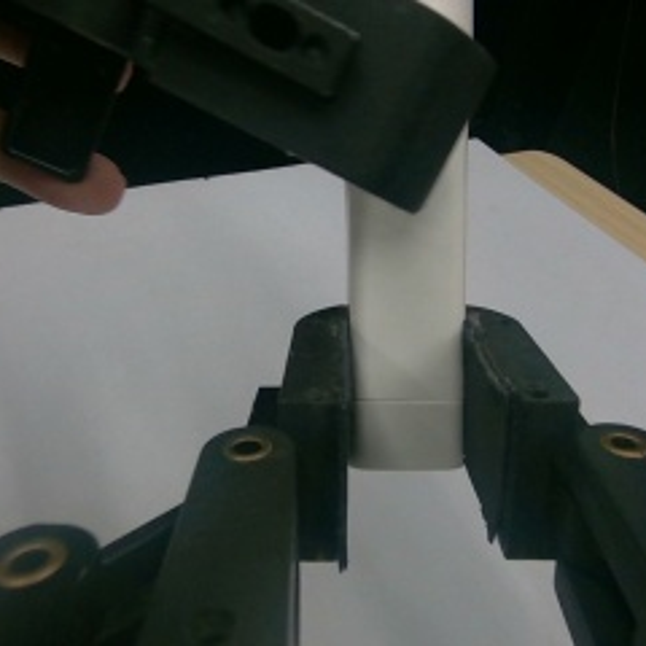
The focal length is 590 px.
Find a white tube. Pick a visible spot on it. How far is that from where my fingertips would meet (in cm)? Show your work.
Where the fingertips would meet: pixel (397, 356), depth ≈ 11.2 cm
White tube: pixel (405, 248), depth ≈ 9.2 cm
Ahead = object depth - fingertip depth = 9.2 - 11.2 = -2.0 cm
Right of the fingertips ≈ 0.0 cm
Down from the fingertips ≈ -1.8 cm
Straight-line distance = √(ahead² + right² + down²) = √((-2.0)² + 0.0² + (-1.8)²) = 2.7 cm
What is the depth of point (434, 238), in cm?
9.2
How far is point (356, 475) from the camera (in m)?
0.243
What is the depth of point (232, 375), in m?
0.274
